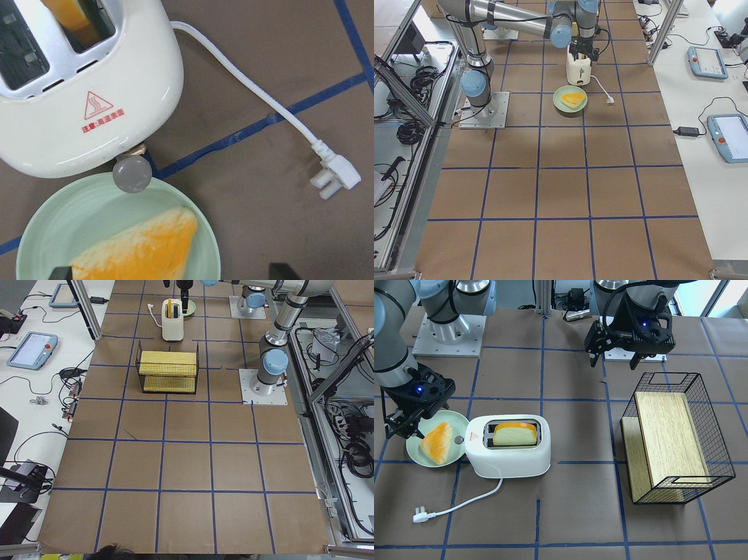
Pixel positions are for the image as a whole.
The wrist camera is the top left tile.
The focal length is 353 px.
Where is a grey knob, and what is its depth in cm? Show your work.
Location: (131, 173)
Edge pixels: (113, 176), (151, 172)
Apparent size = sqrt((151 - 113)^2 + (176 - 172)^2) = 38 px
True size: about 2.4 cm
Depth = focal length * true size / apparent size = 353 * 2.4 / 38 = 22.3 cm
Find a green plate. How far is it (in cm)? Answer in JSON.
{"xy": [43, 232], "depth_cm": 35.1}
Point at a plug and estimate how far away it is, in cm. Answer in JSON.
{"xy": [334, 179], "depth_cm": 35.1}
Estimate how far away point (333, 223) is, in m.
0.366
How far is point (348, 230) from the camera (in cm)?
36.7
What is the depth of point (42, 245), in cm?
35.4
